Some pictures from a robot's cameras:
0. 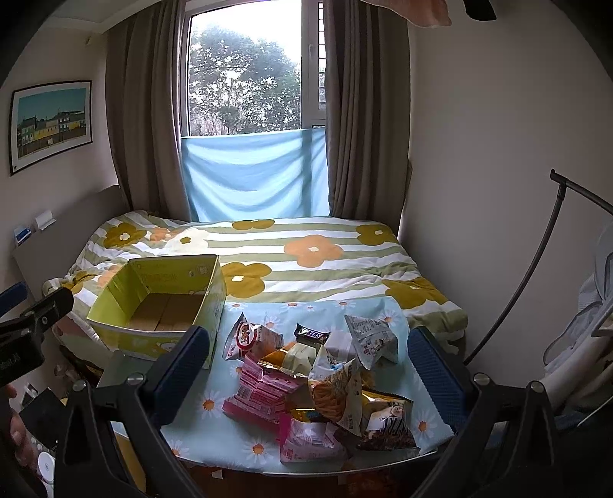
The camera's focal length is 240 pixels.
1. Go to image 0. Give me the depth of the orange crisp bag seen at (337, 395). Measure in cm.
26.5 centimetres
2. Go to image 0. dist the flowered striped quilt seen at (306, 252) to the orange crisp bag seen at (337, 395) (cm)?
89.0 centimetres
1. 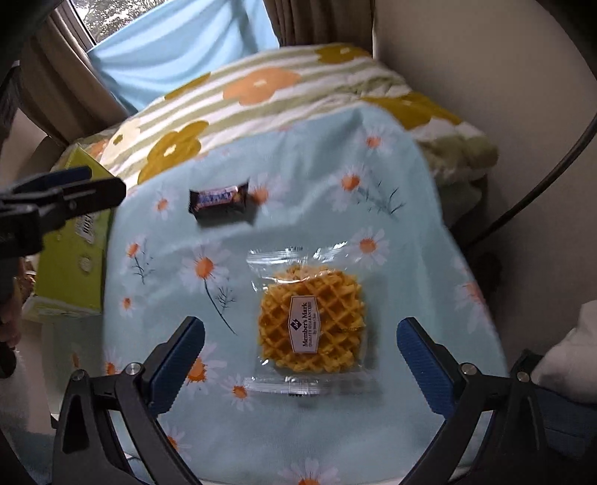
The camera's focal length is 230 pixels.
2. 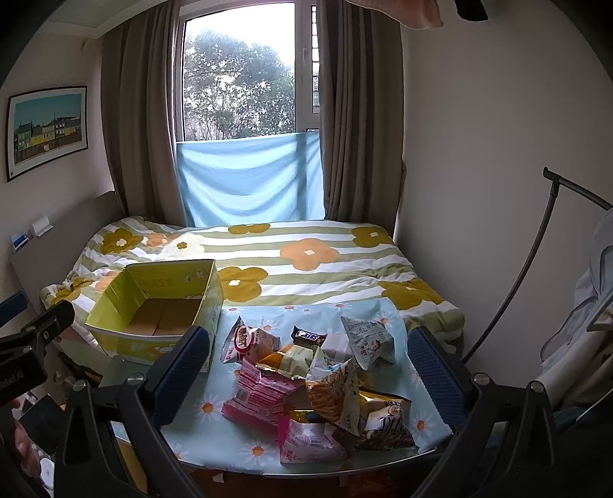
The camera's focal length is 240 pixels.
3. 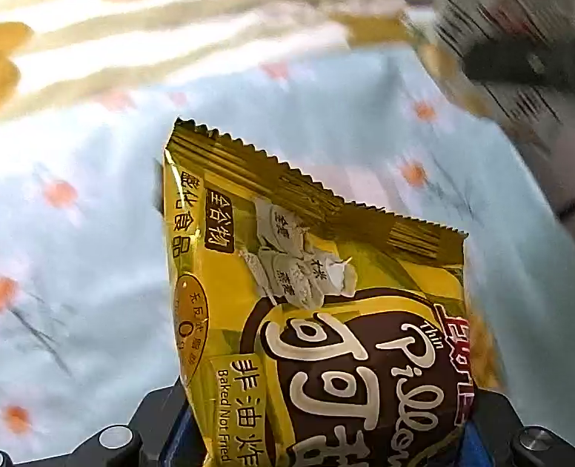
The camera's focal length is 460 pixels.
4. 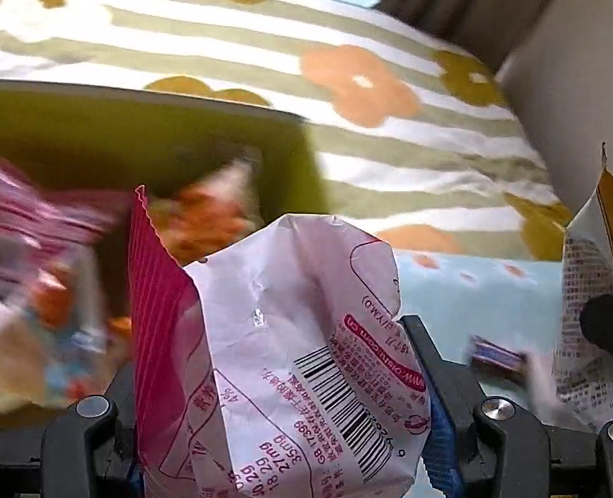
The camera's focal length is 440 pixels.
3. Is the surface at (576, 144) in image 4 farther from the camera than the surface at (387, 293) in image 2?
yes
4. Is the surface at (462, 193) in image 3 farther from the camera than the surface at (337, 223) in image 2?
no
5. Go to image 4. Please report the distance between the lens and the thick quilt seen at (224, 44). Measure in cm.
85.1 centimetres
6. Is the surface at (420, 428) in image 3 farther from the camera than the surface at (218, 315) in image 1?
no
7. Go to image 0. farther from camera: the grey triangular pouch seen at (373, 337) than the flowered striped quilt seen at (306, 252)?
no
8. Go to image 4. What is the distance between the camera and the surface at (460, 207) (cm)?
79.2 centimetres
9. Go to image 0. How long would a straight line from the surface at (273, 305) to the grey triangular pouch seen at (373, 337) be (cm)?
27.3 centimetres
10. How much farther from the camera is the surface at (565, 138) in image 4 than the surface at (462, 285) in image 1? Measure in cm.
93.5 centimetres
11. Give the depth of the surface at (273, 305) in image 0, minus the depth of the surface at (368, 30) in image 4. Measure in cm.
-49.3 centimetres
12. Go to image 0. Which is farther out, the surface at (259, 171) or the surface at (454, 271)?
the surface at (259, 171)
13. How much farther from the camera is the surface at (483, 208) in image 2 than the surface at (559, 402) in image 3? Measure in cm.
41.8 centimetres
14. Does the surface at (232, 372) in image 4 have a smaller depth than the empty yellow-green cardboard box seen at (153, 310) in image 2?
yes
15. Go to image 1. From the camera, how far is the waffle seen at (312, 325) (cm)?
15.4 centimetres
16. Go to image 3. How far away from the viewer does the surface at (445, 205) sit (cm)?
30.6 centimetres
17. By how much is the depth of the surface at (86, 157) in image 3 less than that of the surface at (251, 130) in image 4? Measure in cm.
4.3 centimetres
